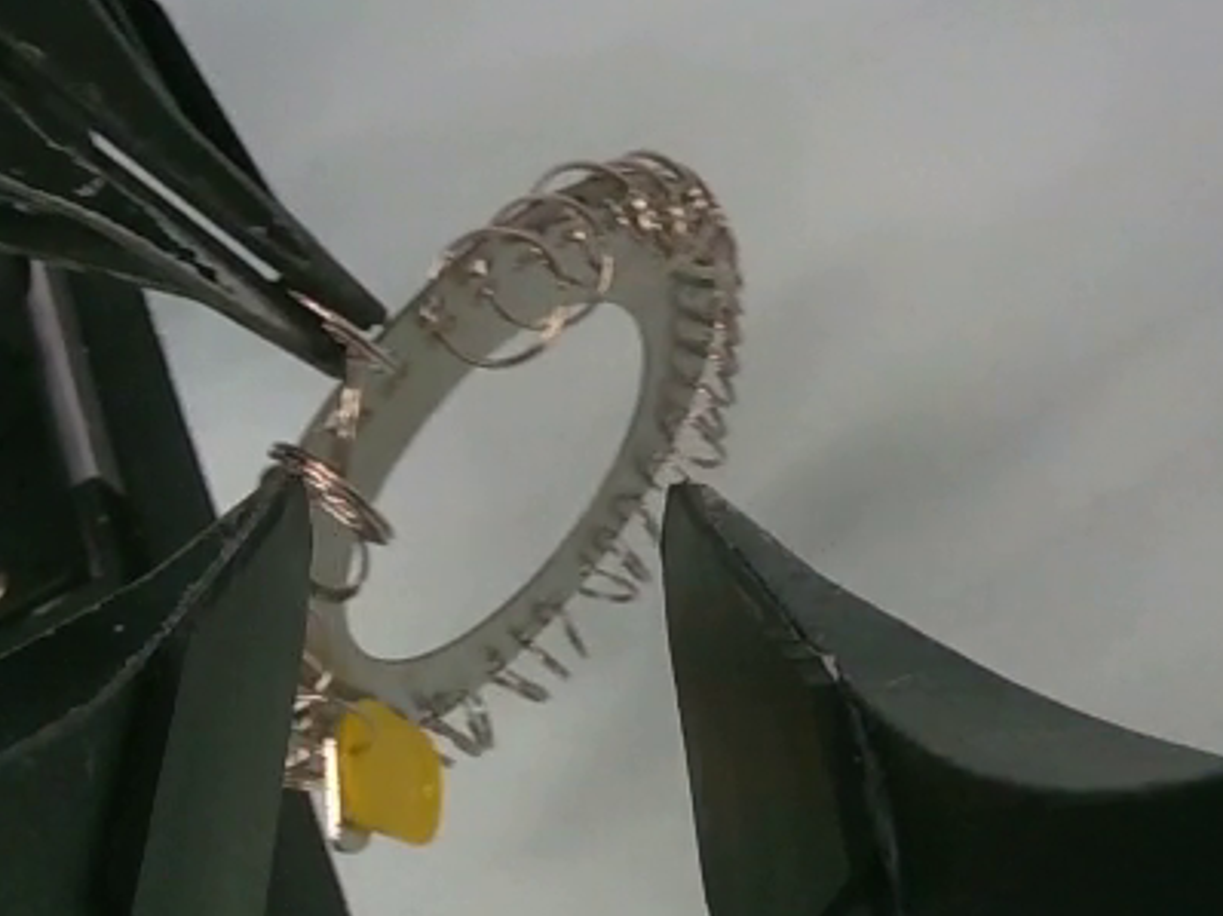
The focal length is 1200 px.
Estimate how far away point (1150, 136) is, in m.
0.41
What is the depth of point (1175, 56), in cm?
41.9
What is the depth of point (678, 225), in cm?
21.7
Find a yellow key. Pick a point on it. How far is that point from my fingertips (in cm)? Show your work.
Where the fingertips would meet: pixel (485, 508), depth ≈ 14.9 cm
Yellow key: pixel (390, 761), depth ≈ 22.0 cm
Ahead = object depth - fingertip depth = 22.0 - 14.9 = 7.1 cm
Right of the fingertips ≈ -1.8 cm
Down from the fingertips ≈ 5.5 cm
Straight-line distance = √(ahead² + right² + down²) = √(7.1² + (-1.8)² + 5.5²) = 9.2 cm
